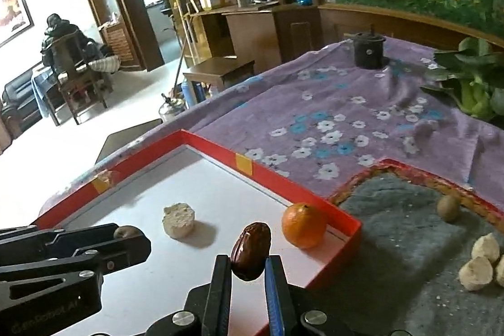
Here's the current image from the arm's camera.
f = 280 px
Along the image's vertical axis, the small orange seen at x=303, y=222 is displaced from the green vegetable in this direction: down.
Compared with the small orange seen at x=303, y=222, the green vegetable is, in distance from the camera, farther.
For it to be horizontally centred in the picture, the green vegetable would have to travel to the left.
Taking the green vegetable as reference, the small orange seen at x=303, y=222 appears on the left side in the photo.
